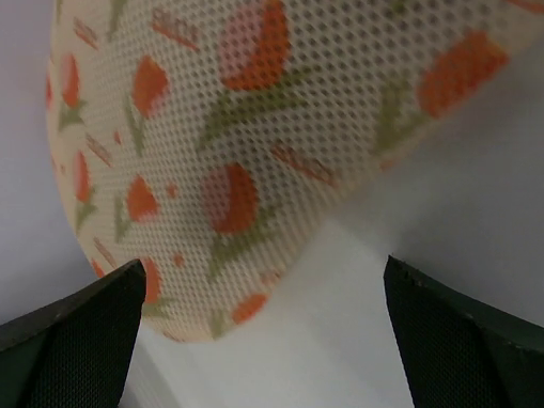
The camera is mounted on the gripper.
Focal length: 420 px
[request] Find which of the spot at (425,356) and the spot at (348,282) lies farther from the camera.
[reply] The spot at (348,282)
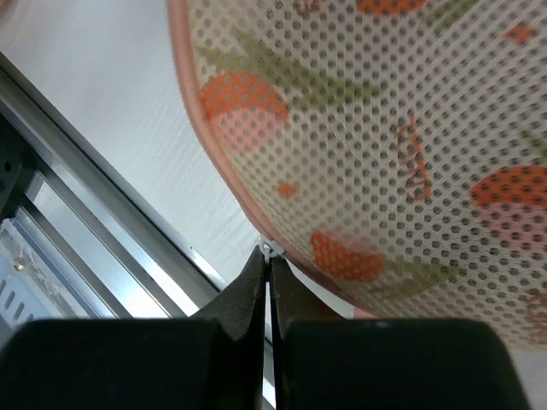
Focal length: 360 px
[request] Find which of the spot at (103,215) and the spot at (294,235) lies farther from the camera.
[reply] The spot at (103,215)
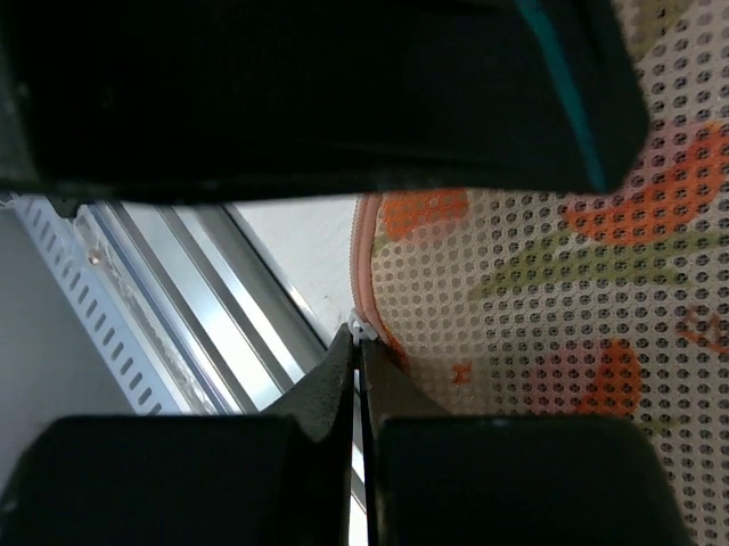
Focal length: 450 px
[request] Find which of the spot at (33,199) and the spot at (425,388) lies farther from the camera.
[reply] The spot at (33,199)
